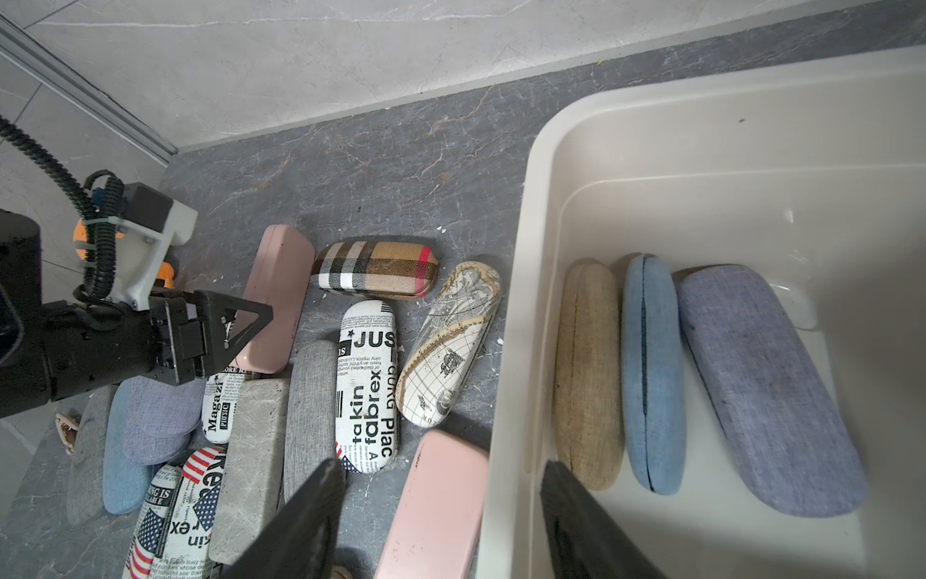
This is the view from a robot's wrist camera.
Q1. How far do I shift left or right to line up with the blue case at (x=651, y=336)?
A1. Just about 14.0 centimeters right.

Q2. In the left-right direction, how far is the pink case at (x=278, y=282) from the fingers?
A2. It's 19.5 centimeters left.

Q3. how far is the blue case at (x=651, y=336) in front of gripper along the direction its pointing
A3. About 12.4 centimeters along the axis.

